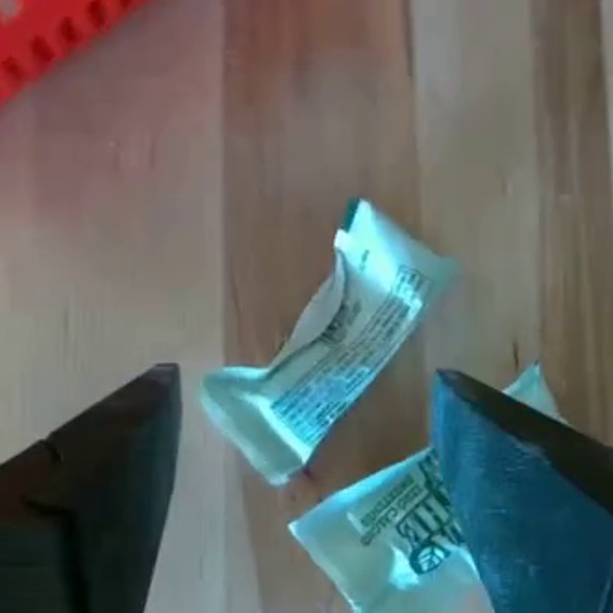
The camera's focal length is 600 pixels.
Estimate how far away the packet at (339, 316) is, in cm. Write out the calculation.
True span ≈ 5.8 cm
Edges: (237, 443), (406, 234)
Apparent span = √((406 - 237)² + (443 - 234)²) = 269 px
Distance = focal length × true span / apparent span = 600 × 5.8 / 269 = 12.9 cm
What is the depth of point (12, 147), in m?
0.134
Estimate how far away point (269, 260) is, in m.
0.132
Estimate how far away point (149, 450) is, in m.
0.088
